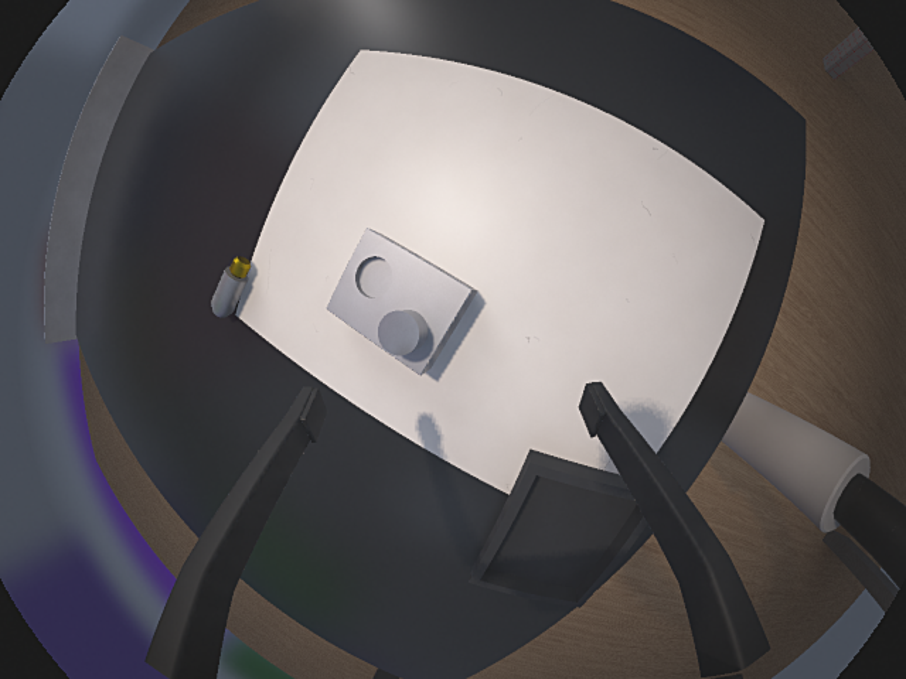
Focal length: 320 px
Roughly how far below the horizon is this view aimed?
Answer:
About 75 deg
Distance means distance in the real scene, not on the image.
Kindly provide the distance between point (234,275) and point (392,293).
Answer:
About 14.7 cm
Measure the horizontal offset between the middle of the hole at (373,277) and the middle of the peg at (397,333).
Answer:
About 3.8 cm
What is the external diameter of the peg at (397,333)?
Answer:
About 2.4 cm
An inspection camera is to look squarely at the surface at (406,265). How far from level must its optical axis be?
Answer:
About 90 deg
